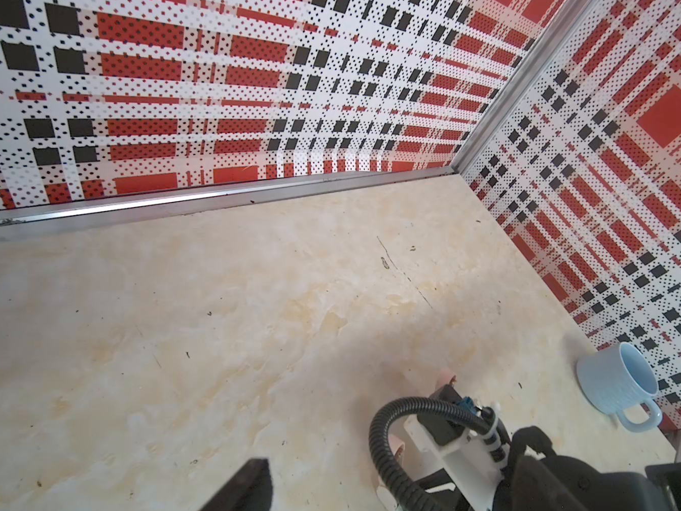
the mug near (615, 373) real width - 11.5 cm.
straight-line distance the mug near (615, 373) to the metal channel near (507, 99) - 57.4 cm.
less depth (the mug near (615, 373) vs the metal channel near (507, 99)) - The mug.
